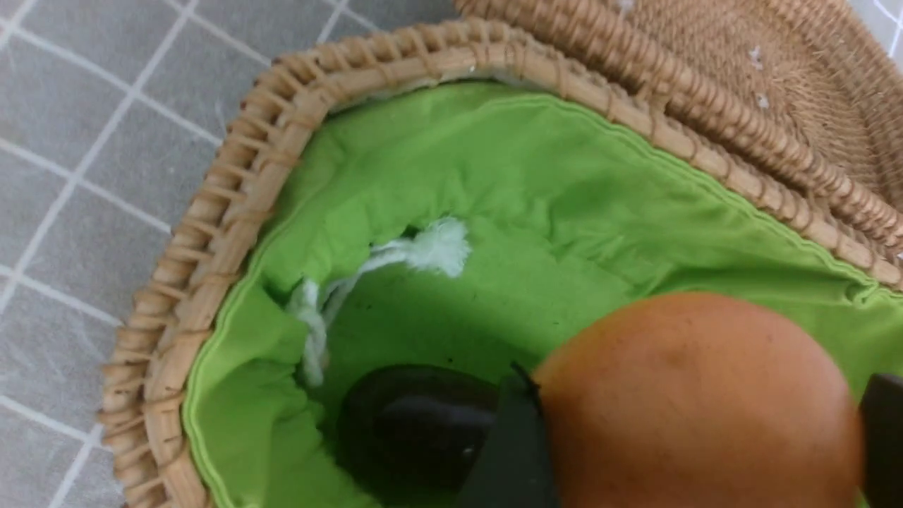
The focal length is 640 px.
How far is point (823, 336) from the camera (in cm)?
24.2
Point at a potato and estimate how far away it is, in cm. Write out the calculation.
Pixel: (698, 402)
Opposite edges: (542, 400), (854, 400)
Apparent span = 854 − 542 = 312 px
Real span ≈ 5.2 cm
Depth = focal length × real span ÷ apparent span = 640 × 5.2 ÷ 312 = 10.7 cm
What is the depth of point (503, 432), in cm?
9.2
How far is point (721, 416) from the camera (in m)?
0.10
